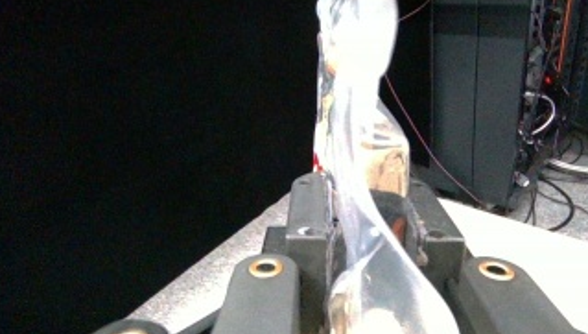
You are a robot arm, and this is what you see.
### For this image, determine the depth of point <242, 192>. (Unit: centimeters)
Somewhere near 111.4 cm.

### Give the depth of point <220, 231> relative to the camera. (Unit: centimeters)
Looks like 109.4 cm.

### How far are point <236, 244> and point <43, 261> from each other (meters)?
The distance is about 0.440 m.

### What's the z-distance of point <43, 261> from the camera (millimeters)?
It's about 801 mm away.

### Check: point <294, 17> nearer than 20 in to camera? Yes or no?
No.

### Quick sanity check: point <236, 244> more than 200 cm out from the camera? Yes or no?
No.

